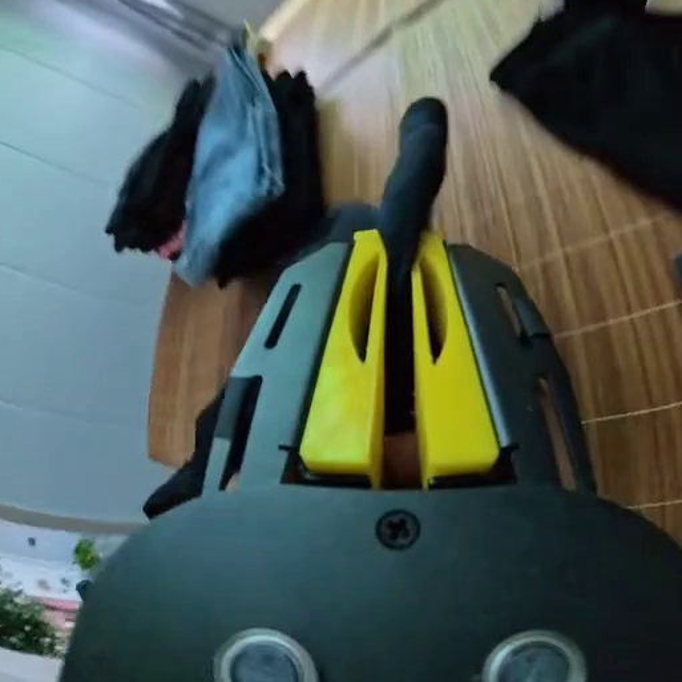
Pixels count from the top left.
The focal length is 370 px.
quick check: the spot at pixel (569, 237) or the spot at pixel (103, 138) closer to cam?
spot at pixel (569, 237)

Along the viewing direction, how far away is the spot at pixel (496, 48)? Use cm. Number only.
30.5

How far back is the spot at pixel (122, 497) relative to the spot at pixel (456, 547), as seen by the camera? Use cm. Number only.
142.9

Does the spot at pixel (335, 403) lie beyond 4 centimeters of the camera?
Yes.

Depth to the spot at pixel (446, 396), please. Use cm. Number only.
7.4

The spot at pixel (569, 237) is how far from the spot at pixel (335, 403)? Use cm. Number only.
26.6

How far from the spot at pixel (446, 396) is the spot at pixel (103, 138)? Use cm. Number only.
209.3

